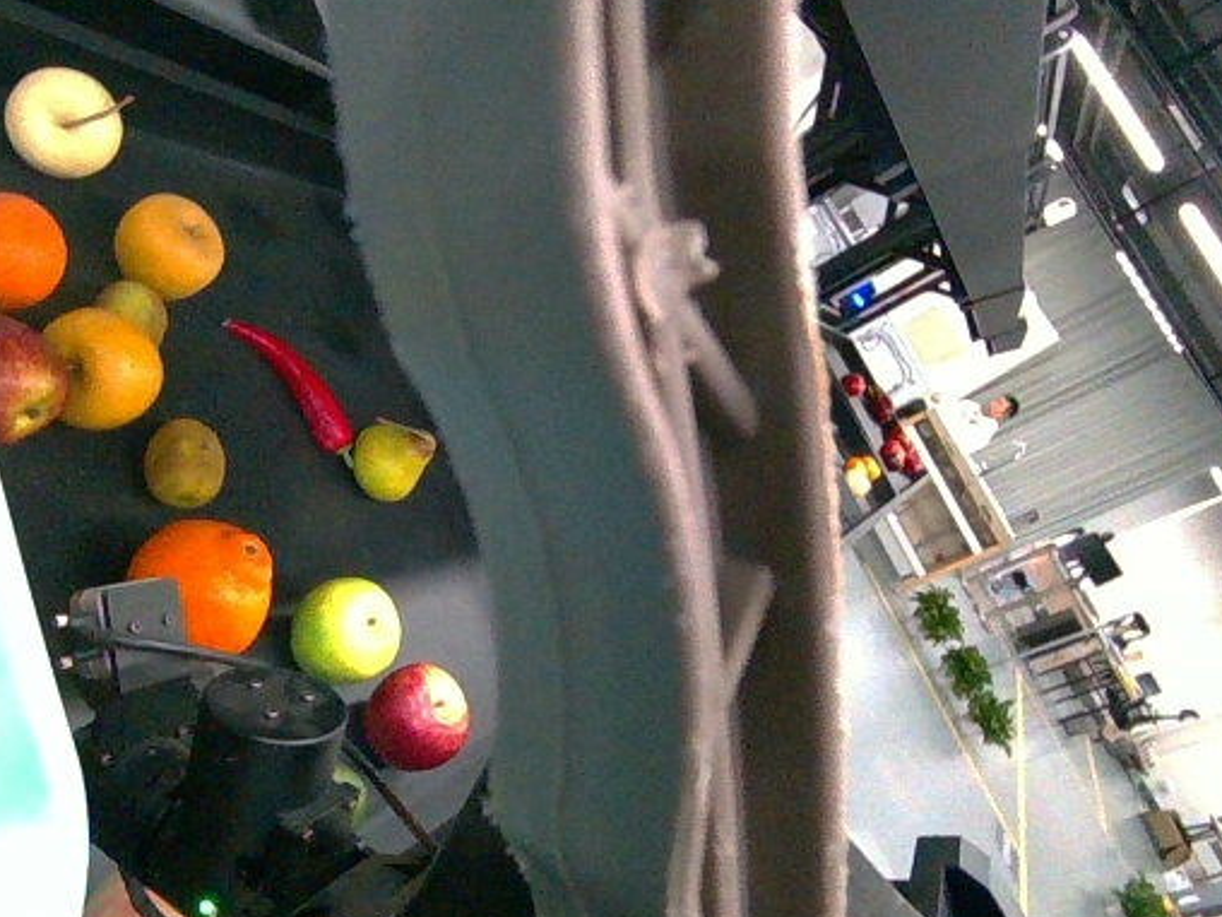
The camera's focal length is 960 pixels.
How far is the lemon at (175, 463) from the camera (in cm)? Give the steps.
Real size ≈ 5.4 cm
Edges: (145, 463), (224, 463)
Size in pixels = 224 − 145 = 79 px
Depth = focal length × real size ÷ size in pixels = 960 × 5.4 ÷ 79 = 65.6 cm
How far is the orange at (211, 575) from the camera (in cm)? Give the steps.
Real size ≈ 9.0 cm
Edges: (163, 528), (262, 626)
Size in pixels = √((262 − 163)² + (626 − 528)²) = 139 px
Depth = focal length × real size ÷ size in pixels = 960 × 9.0 ÷ 139 = 62.2 cm
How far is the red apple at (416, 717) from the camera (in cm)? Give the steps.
Real size ≈ 8.2 cm
Edges: (364, 731), (467, 705)
Size in pixels = √((467 − 364)² + (731 − 705)²) = 106 px
Depth = focal length × real size ÷ size in pixels = 960 × 8.2 ÷ 106 = 74.3 cm
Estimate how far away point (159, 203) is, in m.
0.747
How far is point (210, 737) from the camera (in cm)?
35.8
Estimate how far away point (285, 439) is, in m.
0.833
